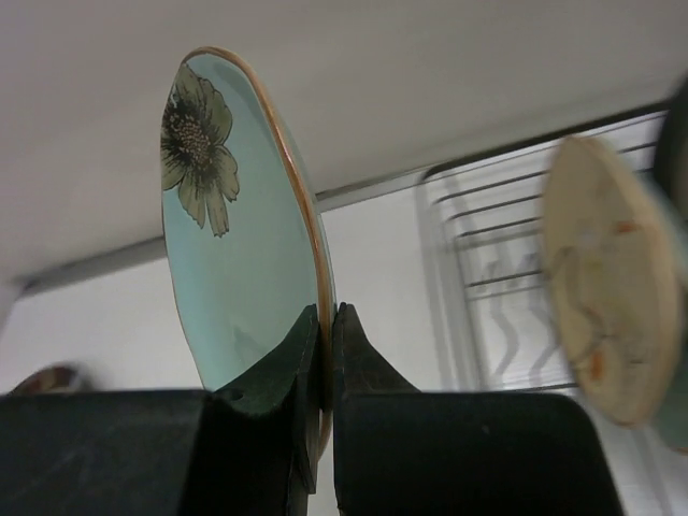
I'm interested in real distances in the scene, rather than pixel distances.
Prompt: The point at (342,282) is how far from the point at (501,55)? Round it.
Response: Approx. 0.31m

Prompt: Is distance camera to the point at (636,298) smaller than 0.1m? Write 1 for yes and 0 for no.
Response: 0

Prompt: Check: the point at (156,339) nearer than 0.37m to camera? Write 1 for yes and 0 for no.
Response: 0

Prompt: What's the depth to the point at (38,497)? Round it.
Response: Approx. 0.03m

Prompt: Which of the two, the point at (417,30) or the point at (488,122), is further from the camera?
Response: The point at (488,122)

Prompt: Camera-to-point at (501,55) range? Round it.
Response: Approx. 0.46m

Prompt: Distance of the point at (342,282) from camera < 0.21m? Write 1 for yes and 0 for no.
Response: 0

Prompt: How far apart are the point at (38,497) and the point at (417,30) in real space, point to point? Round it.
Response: Approx. 0.49m

